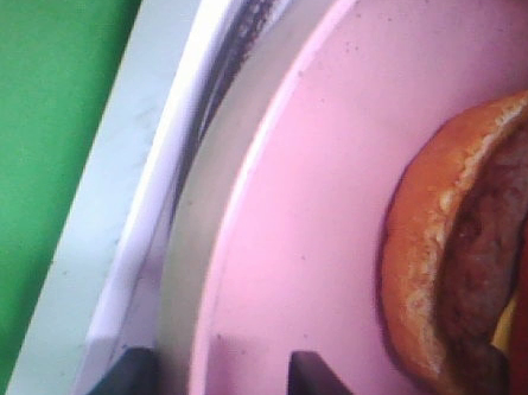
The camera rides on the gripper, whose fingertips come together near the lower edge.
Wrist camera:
Q: Exercise: find the lateral displacement from the fingertips to the burger at (489,248). (in meters) Return JSON. Positive means right.
A: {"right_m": 0.069}
Q: Verify: TCP axis passes within 0.02 meters of the pink plate at (311,212). Return JSON.
A: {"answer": false}
Q: How much more must the gripper move forward for its fingers to be level with the pink plate at (311,212) (meters)? Return JSON.
A: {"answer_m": 0.049}
Q: With 0.094 meters more along my pointing direction, would I still be short of the burger at (489,248)? Return JSON.
A: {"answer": false}
